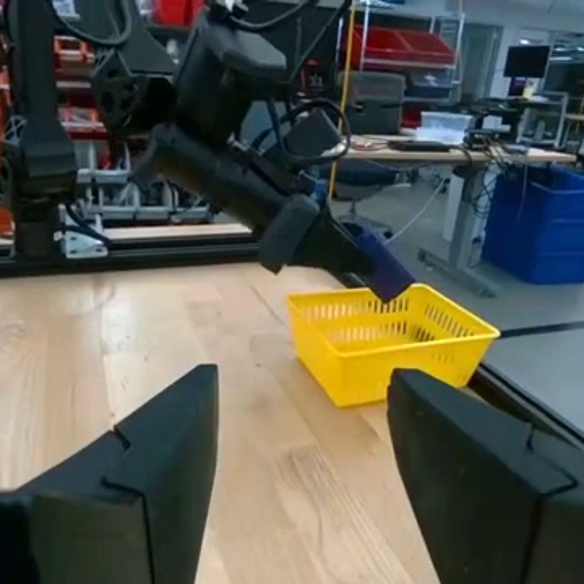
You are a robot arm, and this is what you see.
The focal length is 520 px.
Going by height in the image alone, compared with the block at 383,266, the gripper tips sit lower.
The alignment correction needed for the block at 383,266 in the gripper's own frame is 4.0 inches to the right and 3.1 inches down.
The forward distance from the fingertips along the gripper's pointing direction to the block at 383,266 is 13.1 inches.
